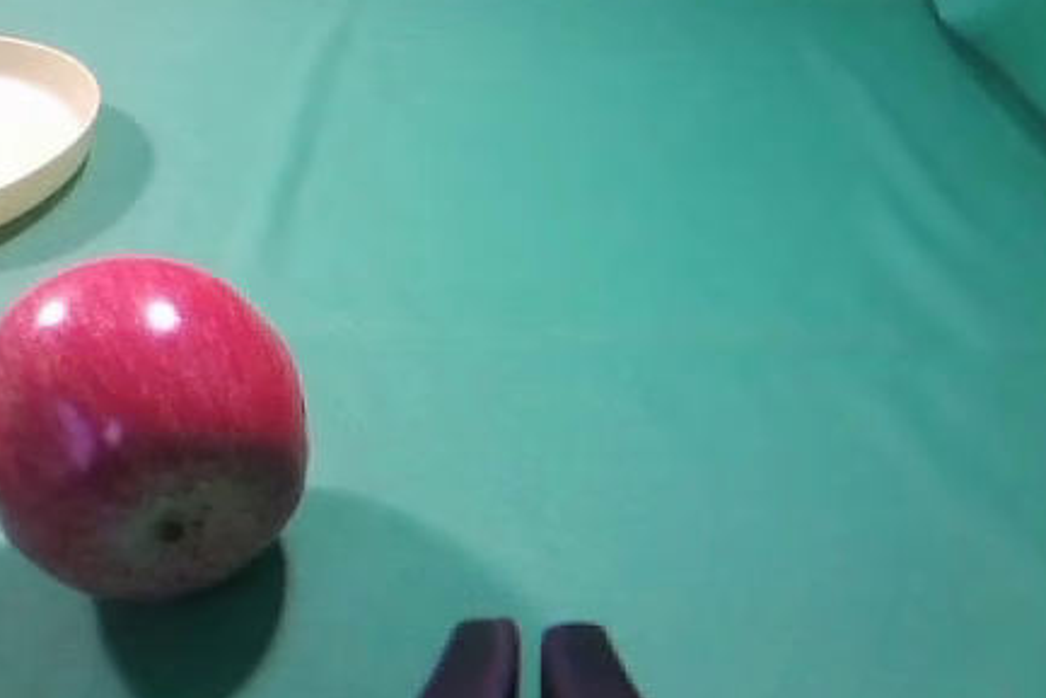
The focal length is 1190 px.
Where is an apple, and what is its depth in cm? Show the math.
Pixel: (131, 416)
Endpoints: (62, 273), (217, 582)
Apparent size = √((217 − 62)² + (582 − 273)²) = 346 px
True size ≈ 8.2 cm
Distance from the camera = focal length × true size / apparent size = 1190 × 8.2 / 346 = 28.2 cm
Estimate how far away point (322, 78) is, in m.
0.558
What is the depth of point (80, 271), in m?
0.283
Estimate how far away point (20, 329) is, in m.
0.272
